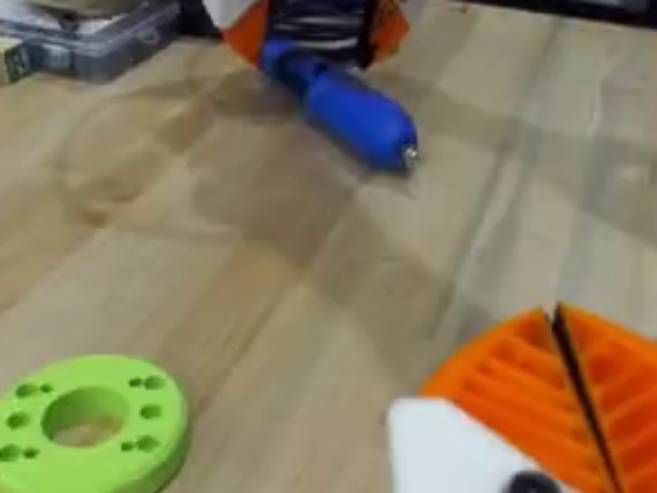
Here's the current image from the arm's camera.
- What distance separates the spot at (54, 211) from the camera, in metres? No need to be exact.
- 0.54 m
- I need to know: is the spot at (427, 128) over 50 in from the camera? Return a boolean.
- False
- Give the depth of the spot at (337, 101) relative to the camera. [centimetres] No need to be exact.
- 61 cm
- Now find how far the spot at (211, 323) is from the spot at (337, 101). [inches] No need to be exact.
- 9 in
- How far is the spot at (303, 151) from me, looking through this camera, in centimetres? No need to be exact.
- 62 cm
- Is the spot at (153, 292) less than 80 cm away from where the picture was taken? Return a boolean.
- True
